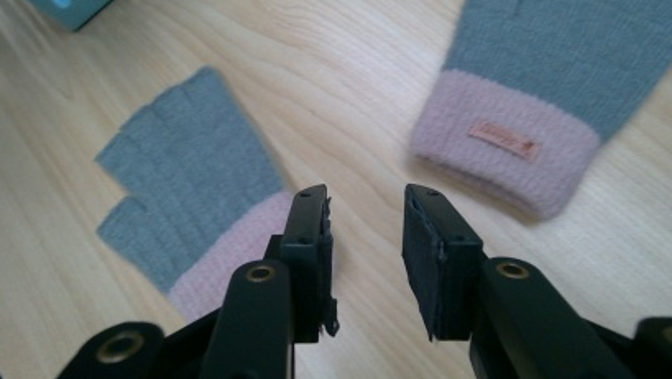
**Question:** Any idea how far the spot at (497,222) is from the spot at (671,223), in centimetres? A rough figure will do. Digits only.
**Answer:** 8

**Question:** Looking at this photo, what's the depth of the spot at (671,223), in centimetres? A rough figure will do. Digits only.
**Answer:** 17

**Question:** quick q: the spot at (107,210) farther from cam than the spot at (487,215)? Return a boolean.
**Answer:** true

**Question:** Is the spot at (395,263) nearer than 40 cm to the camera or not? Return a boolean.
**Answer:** true

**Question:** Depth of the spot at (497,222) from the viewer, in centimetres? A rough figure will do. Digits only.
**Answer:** 18

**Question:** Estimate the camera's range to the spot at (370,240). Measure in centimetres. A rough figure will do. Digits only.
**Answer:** 19

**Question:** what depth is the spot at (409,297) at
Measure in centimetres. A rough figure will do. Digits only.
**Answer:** 18

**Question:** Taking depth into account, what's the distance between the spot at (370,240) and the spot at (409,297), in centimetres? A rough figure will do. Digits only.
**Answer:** 3

